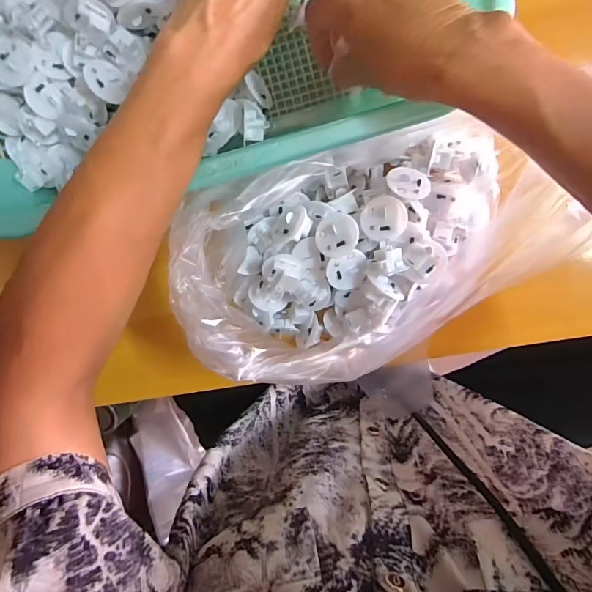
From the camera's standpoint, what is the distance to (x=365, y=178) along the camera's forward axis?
0.348 meters

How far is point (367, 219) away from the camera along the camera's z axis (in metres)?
0.318

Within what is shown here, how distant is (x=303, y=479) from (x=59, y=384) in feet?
0.548

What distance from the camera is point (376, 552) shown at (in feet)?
0.808

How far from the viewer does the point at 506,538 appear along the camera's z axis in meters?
0.237

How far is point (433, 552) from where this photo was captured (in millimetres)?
244

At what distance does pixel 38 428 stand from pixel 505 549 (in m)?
0.254

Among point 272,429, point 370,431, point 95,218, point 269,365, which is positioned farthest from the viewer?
point 272,429

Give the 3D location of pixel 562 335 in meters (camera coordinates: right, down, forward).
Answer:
(0.274, 0.041, 0.445)

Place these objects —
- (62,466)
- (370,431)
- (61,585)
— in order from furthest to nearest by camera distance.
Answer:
(370,431)
(62,466)
(61,585)

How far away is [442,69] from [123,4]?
0.230 m

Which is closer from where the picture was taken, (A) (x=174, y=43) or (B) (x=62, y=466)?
(B) (x=62, y=466)

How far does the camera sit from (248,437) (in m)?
0.398

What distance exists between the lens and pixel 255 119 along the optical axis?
32.0 cm

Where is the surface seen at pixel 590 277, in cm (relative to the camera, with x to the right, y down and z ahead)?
(27.5, -1.7, 40.4)

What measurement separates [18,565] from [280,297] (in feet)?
0.745

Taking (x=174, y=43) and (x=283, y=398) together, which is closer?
(x=174, y=43)

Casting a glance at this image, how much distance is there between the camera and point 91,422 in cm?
25.8

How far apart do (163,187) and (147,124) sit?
3.4cm

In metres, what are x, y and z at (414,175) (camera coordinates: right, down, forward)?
(0.088, -0.090, 0.324)

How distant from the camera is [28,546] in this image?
18.2 cm

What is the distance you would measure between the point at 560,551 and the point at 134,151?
12.36 inches

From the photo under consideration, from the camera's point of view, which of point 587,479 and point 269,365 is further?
point 269,365
